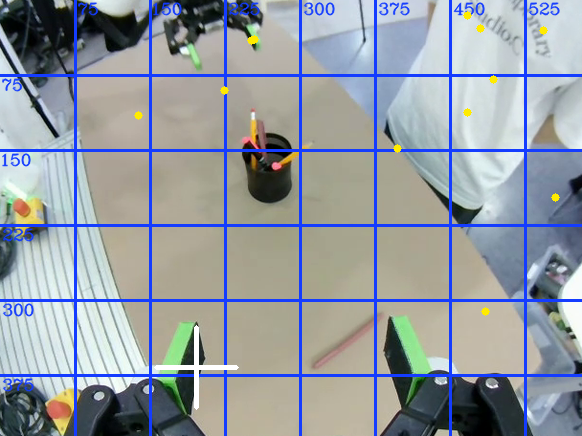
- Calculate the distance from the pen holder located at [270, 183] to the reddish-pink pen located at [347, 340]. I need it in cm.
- ~28 centimeters
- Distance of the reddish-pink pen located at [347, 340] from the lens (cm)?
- Approximately 51 centimeters.
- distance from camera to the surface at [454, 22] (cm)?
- 55 centimeters or so.
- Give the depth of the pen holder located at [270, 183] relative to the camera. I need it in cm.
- Depth: 57 centimeters.
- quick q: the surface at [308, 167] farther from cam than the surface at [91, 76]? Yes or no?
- no
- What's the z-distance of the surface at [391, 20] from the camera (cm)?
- Somewhere near 258 centimeters.
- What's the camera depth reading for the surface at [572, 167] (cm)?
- I'd say 188 centimeters.
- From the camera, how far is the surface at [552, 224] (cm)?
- Around 167 centimeters.
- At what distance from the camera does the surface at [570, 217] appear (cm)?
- Around 169 centimeters.
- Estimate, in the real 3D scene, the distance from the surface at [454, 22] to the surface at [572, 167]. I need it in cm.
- Straight line: 215 centimeters.
